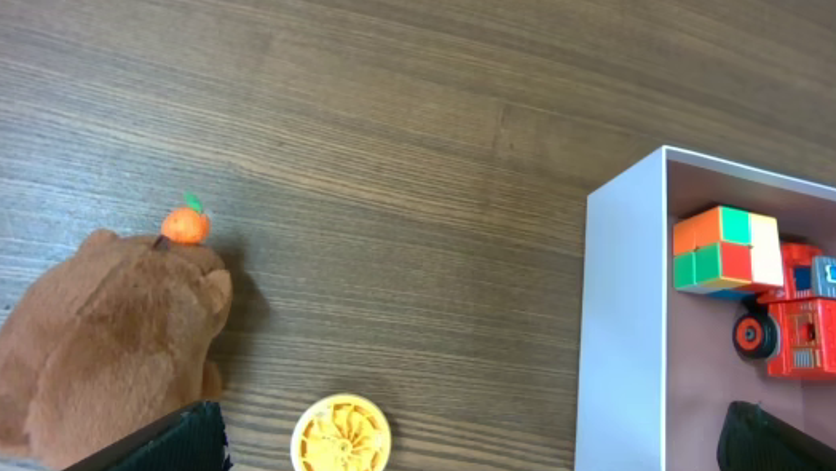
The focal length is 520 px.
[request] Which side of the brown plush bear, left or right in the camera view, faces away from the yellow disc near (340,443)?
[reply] left
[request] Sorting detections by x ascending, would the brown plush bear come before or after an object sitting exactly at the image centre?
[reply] before
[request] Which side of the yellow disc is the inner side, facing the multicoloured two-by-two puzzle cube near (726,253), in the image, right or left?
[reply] right
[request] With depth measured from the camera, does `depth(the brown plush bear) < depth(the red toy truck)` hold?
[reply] yes
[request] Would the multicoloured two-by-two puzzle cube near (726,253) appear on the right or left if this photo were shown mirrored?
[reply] left
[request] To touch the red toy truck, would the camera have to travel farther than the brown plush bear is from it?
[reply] yes
